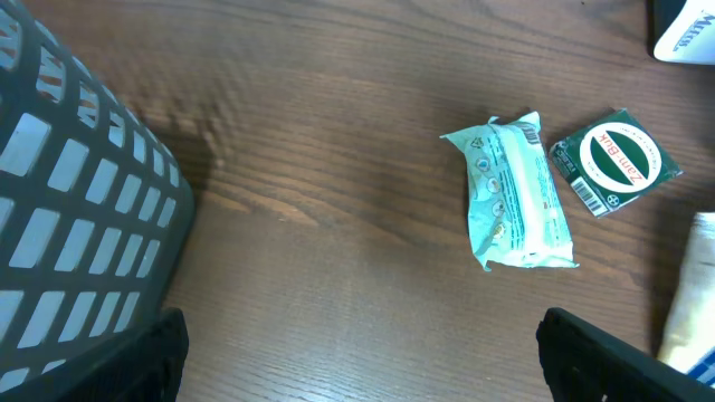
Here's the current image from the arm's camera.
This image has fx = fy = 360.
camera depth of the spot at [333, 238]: 29.5 cm
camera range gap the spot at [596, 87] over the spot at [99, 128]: 13.0 cm
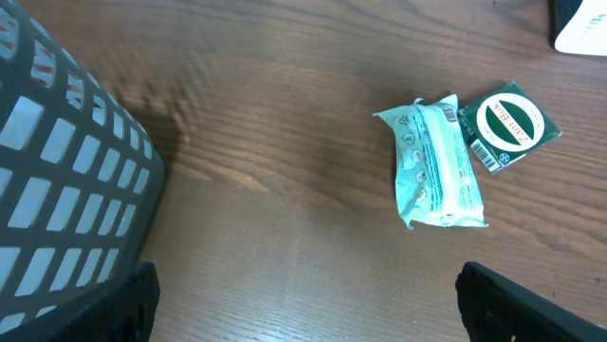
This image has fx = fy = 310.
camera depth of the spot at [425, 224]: 27.8 cm
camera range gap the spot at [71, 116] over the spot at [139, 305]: 8.3 cm
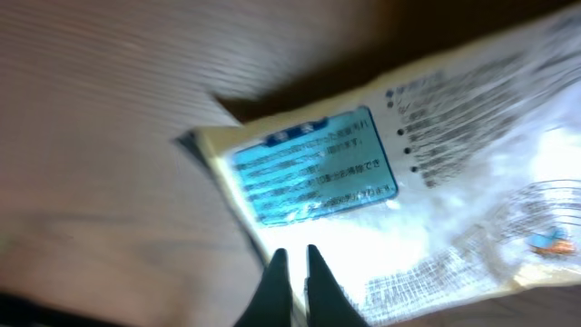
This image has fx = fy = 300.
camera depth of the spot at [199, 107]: 14.3 cm
